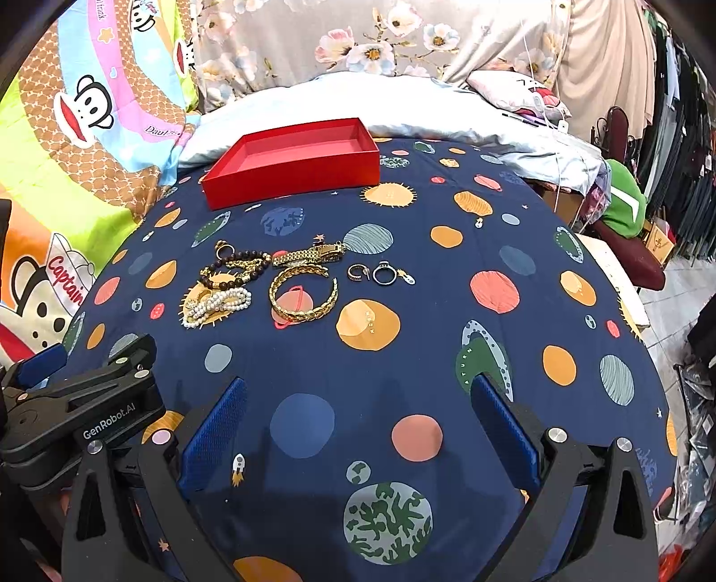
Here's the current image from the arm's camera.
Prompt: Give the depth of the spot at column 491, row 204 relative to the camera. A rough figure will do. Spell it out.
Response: Three hundred nineteen millimetres

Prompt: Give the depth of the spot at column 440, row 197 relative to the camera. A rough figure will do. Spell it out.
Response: Three hundred twenty-six millimetres

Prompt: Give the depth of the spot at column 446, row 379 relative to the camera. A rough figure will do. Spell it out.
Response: One hundred seventy-two millimetres

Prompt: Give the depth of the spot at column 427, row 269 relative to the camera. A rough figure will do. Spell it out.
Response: Two hundred forty millimetres

